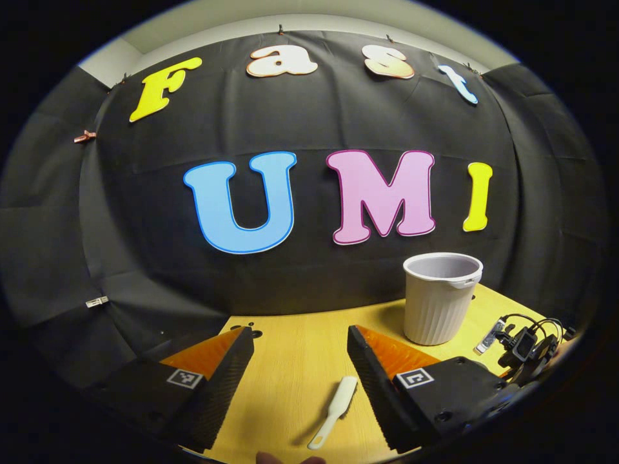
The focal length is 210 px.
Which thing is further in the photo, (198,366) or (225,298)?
(225,298)

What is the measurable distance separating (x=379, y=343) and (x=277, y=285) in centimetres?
55.0

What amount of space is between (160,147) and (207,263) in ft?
1.466

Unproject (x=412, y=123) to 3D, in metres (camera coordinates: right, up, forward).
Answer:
(0.343, 0.400, 0.523)

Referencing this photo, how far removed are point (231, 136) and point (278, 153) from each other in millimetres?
147

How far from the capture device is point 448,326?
397 millimetres

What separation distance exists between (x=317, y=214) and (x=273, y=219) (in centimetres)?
12.0

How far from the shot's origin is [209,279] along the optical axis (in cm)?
58.1

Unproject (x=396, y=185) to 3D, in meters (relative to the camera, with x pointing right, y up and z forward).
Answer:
(0.260, 0.155, 0.560)

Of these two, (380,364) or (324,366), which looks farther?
(324,366)

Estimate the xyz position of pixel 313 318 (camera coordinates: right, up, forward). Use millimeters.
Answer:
(19, -346, 668)

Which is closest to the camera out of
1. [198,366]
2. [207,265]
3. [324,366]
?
[198,366]

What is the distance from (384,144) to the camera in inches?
20.72

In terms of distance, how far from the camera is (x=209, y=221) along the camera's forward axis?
0.525 metres

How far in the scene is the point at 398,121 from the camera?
517 millimetres

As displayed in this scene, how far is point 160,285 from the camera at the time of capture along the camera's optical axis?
553mm

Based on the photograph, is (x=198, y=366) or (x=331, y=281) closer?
(x=198, y=366)

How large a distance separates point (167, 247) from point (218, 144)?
0.384 metres

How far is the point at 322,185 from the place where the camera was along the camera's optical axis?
0.543 m

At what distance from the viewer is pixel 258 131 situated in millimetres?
493

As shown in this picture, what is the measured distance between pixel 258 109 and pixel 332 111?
21.0cm

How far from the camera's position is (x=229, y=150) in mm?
491

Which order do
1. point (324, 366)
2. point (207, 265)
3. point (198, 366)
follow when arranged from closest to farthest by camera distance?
point (198, 366)
point (324, 366)
point (207, 265)
